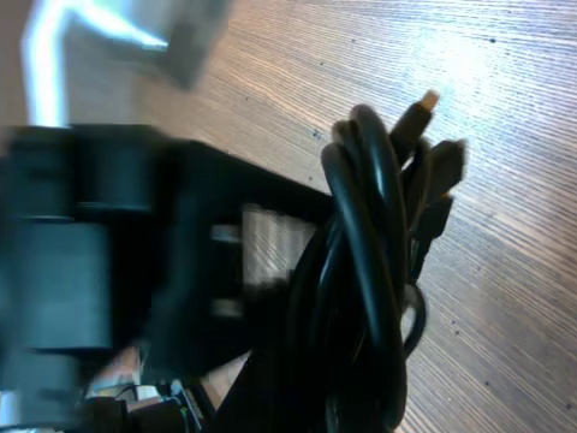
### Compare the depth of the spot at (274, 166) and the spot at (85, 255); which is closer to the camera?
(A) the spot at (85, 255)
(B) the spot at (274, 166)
(A) the spot at (85, 255)

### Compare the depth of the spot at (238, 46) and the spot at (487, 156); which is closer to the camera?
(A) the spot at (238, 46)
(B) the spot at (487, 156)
(B) the spot at (487, 156)

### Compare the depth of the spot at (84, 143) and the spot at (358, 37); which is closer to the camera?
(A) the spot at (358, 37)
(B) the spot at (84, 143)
(B) the spot at (84, 143)

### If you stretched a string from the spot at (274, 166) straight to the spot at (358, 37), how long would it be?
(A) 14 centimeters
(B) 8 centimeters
(A) 14 centimeters

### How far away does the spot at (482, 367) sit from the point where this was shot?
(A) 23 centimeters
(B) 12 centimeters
(A) 23 centimeters

